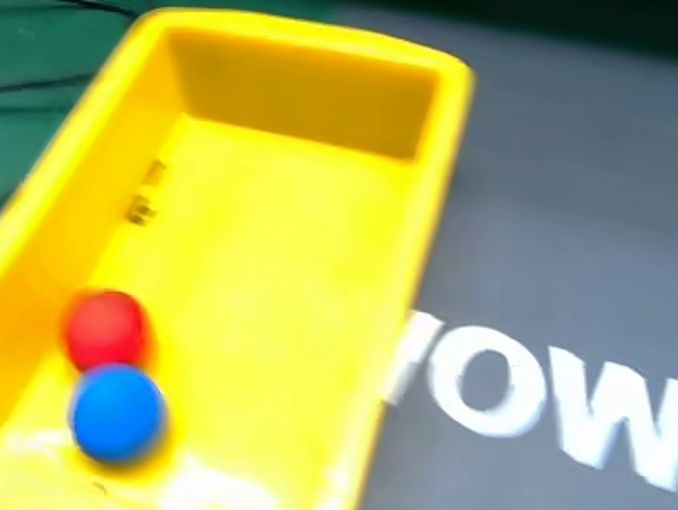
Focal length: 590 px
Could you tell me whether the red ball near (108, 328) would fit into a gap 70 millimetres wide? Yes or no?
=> Yes.
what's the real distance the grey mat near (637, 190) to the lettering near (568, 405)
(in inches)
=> 4.4 inches.
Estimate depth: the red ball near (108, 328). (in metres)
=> 0.224 metres.
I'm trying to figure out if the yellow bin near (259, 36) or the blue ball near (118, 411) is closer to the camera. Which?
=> The blue ball.
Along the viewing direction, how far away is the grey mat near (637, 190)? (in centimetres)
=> 27.3 centimetres.
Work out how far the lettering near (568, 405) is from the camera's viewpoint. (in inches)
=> 9.0 inches.
